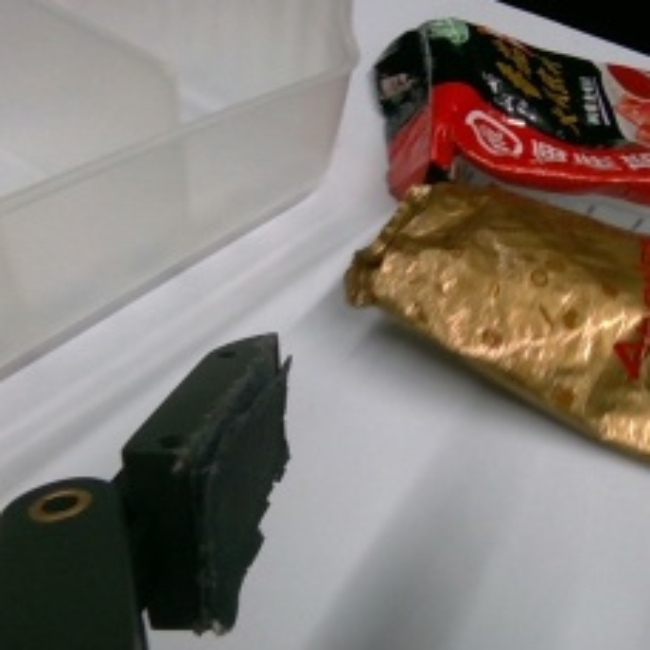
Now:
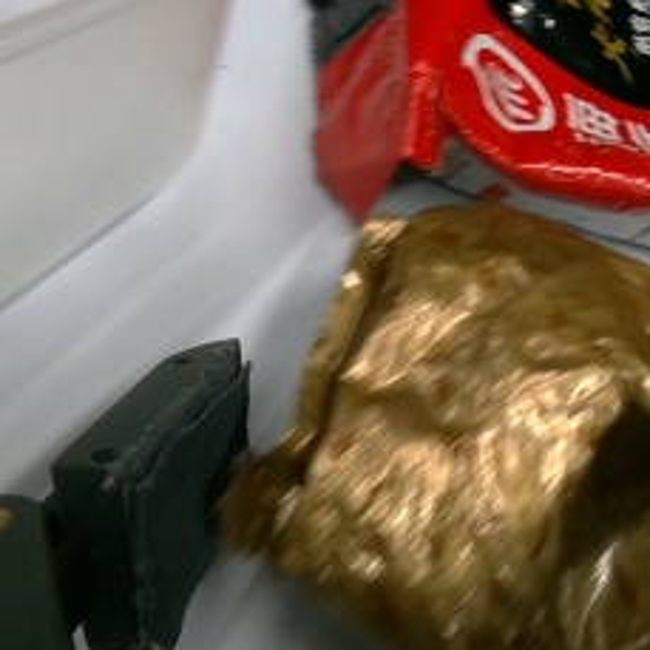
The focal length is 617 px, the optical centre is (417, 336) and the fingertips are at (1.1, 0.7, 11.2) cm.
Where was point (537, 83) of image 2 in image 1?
[512, 134]
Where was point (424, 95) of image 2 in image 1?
[440, 135]
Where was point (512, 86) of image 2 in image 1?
[496, 135]
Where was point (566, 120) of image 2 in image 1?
[531, 151]
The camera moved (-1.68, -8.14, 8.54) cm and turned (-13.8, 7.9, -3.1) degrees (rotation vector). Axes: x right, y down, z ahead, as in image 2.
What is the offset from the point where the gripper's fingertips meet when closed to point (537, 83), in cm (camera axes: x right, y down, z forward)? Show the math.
Same point in image 1: (512, 134)
Lens distortion: small
With the camera's turn undone = (512, 134) rotated by (13.8, -7.9, 3.1) degrees = (448, -40)
Disparity in y = -40 - 83 = -123 px
Pixels from centre = -40 - 336 = -376 px
Depth = (focal length × move down - pixels from centre × move ahead) / disparity = (617 × (-8.14) - (-376) × 8.54) / (-123) = (-5022.38 - (-3211.04)) / (-123) = -1811.34 / (-123) = 14.7 cm
Right of the camera = (x - centre x) × depth / focal length = (537 - 417) × 14.7 / 617 = 2.9 cm
Down from the camera = (y - centre y) × depth / focal length = (83 - 336) × 14.7 / 617 = -6.0 cm
From the fingertips = (right, down, depth) - fingertips = (2.9, -6.0, 14.7) - (1.1, 0.7, 11.2) = (1.8, -6.7, 3.5) cm
Would the fingertips close on that exact spot? no
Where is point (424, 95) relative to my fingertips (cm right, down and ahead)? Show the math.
Same point in image 1: (440, 135)
Lens distortion: small
With the camera's turn undone = (440, 135) rotated by (13.8, -7.9, 3.1) degrees = (369, -49)
Disparity in y = -49 - 95 = -144 px
Pixels from centre = -49 - 336 = -385 px
Depth = (focal length × move down - pixels from centre × move ahead) / disparity = (617 × (-8.14) - (-385) × 8.54) / (-144) = (-5022.38 - (-3287.9)) / (-144) = -1734.48 / (-144) = 12.0 cm
Right of the camera = (x - centre x) × depth / focal length = (424 - 417) × 12.0 / 617 = 0.1 cm
Down from the camera = (y - centre y) × depth / focal length = (95 - 336) × 12.0 / 617 = -4.7 cm
From the fingertips = (right, down, depth) - fingertips = (0.1, -4.7, 12.0) - (1.1, 0.7, 11.2) = (-1.0, -5.4, 0.8) cm
Would the fingertips close on that exact spot? no
